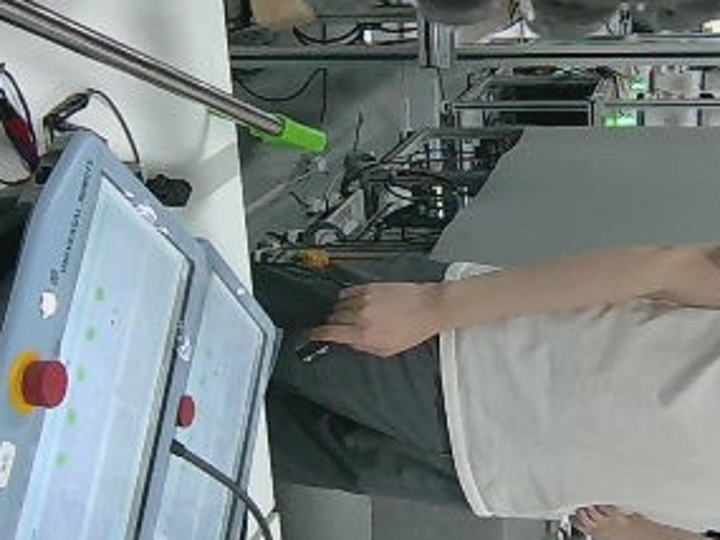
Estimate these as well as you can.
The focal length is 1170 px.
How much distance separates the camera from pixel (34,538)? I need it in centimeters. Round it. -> 72
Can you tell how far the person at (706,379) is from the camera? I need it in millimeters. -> 1254
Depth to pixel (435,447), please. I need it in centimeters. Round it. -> 140
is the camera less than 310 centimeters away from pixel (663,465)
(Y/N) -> Y.
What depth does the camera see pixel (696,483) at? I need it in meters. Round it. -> 1.29
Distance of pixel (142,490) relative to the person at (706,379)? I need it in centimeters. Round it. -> 67
